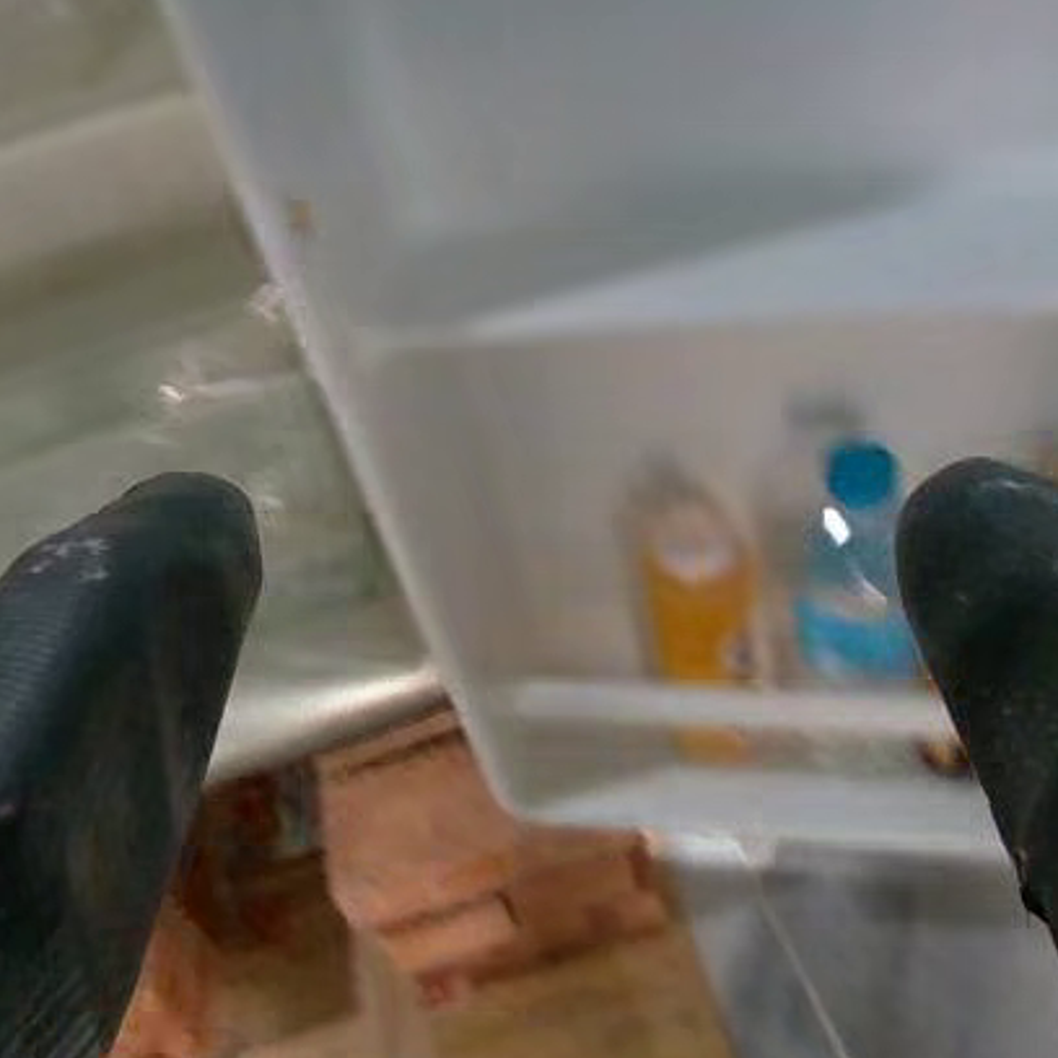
<question>Would a 10 millimeters slot accommodate the blue cap widthwise? (Y/N)</question>
<answer>N</answer>
